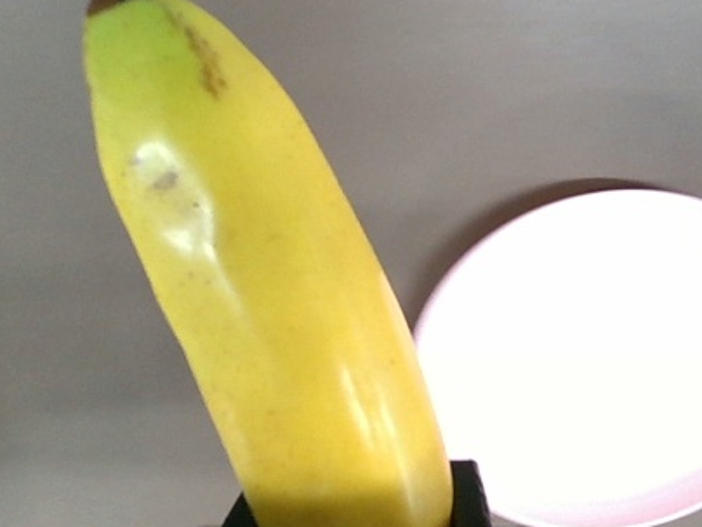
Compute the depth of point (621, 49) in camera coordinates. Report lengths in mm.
The distance between the lens and point (621, 49) is 283 millimetres.
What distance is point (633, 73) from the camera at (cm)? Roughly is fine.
The distance between the lens and point (633, 73) is 29 centimetres.
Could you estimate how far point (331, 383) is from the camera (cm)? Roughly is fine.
From the viewpoint of this photo, point (331, 383) is 11 centimetres away.
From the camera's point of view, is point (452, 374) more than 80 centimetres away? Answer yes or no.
no
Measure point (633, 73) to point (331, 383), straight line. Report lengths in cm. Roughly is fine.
The distance separating point (633, 73) and point (331, 383) is roughly 24 centimetres.
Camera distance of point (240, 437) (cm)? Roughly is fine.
Seen from the camera, point (240, 437) lies at a depth of 12 centimetres.
